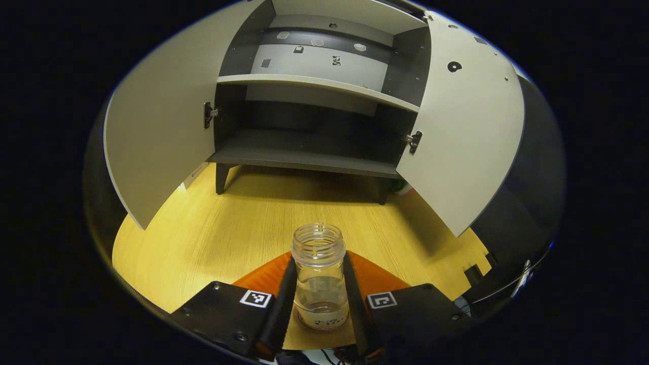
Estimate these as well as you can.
Question: Say how far the wooden table at (212, 228) is from the spot at (338, 64).
1. 26.7 centimetres
2. 101.6 centimetres
3. 65.1 centimetres
4. 41.6 centimetres
Answer: 3. 65.1 centimetres

Question: Need depth of the wooden table at (212, 228) from the camera.
1. 58.2 centimetres
2. 27.1 centimetres
Answer: 2. 27.1 centimetres

Question: Quick one: depth of the cabinet at (309, 147)?
1. 39.1 centimetres
2. 83.3 centimetres
Answer: 1. 39.1 centimetres

Question: Out of the spot at (419, 136) and the spot at (367, 151), which is closer in?
1. the spot at (419, 136)
2. the spot at (367, 151)
Answer: 1. the spot at (419, 136)

Question: What distance separates the spot at (212, 170) from the camera?
1. 29.1 centimetres
2. 64.5 centimetres
3. 43.3 centimetres
Answer: 3. 43.3 centimetres

